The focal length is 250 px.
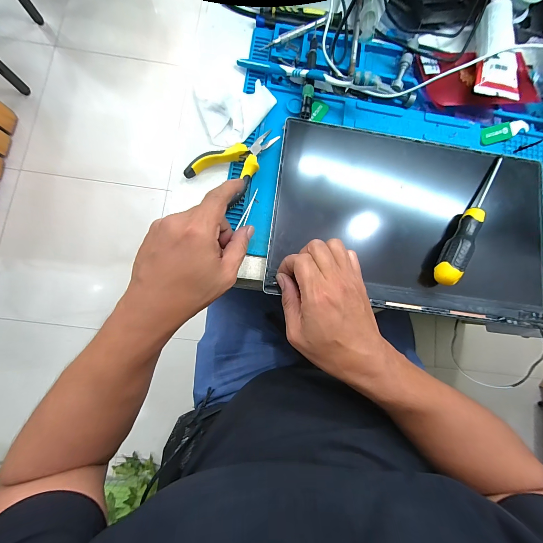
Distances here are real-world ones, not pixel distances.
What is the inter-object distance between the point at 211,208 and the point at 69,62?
1.470 meters

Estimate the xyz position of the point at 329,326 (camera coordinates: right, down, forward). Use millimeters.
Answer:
(53, 49, 224)

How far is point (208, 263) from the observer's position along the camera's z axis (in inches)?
8.52

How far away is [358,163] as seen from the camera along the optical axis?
0.743 metres

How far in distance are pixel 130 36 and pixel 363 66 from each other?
149.3 cm

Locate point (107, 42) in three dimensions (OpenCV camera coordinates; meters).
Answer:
(-0.813, -1.136, 1.238)

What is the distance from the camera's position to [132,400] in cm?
26.2

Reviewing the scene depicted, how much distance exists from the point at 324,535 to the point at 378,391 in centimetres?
11.5

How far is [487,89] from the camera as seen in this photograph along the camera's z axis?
1.036ft

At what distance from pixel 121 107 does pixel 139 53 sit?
1.021 feet

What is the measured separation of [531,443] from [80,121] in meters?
2.398

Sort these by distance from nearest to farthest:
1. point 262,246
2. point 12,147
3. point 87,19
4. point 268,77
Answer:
point 262,246 < point 268,77 < point 12,147 < point 87,19

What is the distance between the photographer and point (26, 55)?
1.068m

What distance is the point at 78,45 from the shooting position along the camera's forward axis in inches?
47.63

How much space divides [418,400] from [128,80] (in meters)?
1.560

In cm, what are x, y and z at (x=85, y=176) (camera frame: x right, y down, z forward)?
(-86.2, -44.4, 115.7)

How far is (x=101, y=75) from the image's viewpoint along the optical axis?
3.655 ft

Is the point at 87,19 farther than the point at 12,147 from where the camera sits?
Yes

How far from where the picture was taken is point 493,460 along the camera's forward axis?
0.791ft

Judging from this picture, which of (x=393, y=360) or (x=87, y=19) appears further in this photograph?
(x=87, y=19)

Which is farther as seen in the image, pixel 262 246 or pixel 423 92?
pixel 423 92

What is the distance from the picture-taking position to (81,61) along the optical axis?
3.569ft

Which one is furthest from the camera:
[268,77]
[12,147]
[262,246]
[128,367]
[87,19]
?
[87,19]
